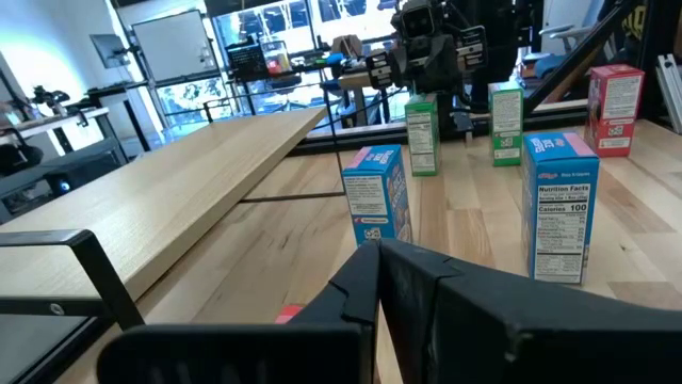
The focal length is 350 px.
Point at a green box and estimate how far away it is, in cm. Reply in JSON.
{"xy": [505, 92], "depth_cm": 50.2}
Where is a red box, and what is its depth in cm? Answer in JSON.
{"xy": [616, 81], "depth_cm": 46.8}
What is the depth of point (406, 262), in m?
0.078
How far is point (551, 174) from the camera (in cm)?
26.5
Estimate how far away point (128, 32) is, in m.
3.529
